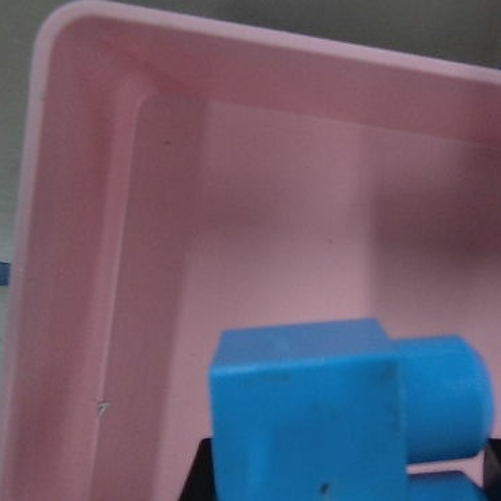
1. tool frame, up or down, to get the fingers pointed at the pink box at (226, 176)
up
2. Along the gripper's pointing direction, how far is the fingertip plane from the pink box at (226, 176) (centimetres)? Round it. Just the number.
12
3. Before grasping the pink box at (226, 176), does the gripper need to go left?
Yes.
